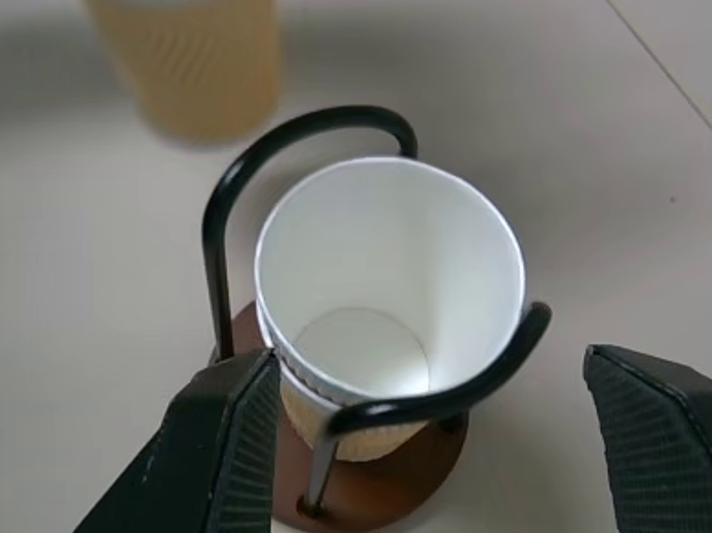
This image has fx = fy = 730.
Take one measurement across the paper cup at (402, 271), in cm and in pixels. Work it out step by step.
True size ~ 7.6 cm
Endpoints: (262, 327), (509, 230)
Size in pixels = sqrt((509 - 262)**2 + (327 - 230)**2) = 265 px
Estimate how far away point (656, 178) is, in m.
0.374
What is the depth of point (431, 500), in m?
0.282
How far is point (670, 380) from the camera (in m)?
0.084
